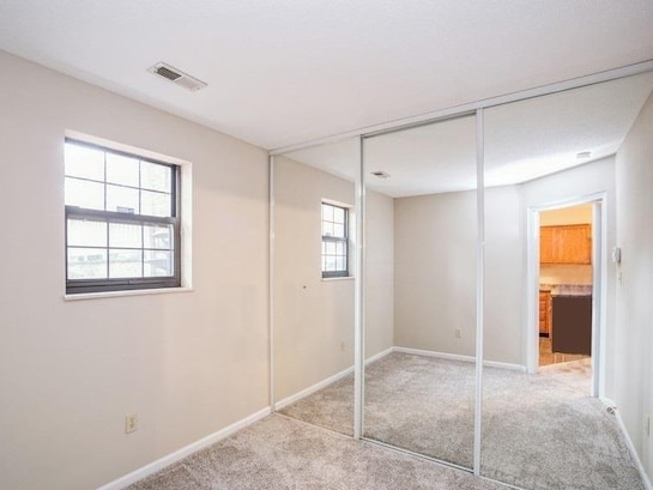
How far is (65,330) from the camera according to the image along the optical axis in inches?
80.1

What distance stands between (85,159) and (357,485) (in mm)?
2699

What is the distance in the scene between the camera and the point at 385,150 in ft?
9.68

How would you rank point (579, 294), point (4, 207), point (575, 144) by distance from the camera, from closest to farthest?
1. point (4, 207)
2. point (575, 144)
3. point (579, 294)

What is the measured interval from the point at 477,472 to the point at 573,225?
2.48m

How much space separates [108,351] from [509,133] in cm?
303

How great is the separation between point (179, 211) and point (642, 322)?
128 inches

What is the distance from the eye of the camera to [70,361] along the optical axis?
2051 millimetres

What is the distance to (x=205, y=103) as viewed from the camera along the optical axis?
96.1 inches

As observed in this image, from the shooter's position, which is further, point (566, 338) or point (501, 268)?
point (566, 338)

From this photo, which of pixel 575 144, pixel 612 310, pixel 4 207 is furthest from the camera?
pixel 612 310

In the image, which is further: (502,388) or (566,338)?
(566,338)

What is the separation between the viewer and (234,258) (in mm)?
3100

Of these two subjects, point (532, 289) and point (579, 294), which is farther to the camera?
point (579, 294)

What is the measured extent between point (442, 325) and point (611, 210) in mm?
1637

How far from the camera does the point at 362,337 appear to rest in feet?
9.74

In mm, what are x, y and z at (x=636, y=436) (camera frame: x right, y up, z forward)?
(2025, -1252, 2336)

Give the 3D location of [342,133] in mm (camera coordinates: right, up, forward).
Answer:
(131, 945, 3017)

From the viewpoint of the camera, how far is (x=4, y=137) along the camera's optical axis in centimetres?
182

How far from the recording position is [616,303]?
9.50 ft

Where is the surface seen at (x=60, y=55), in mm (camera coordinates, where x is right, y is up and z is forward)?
(-1401, 996, 1857)

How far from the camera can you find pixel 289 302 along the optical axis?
11.4ft

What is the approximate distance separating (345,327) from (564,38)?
248 centimetres
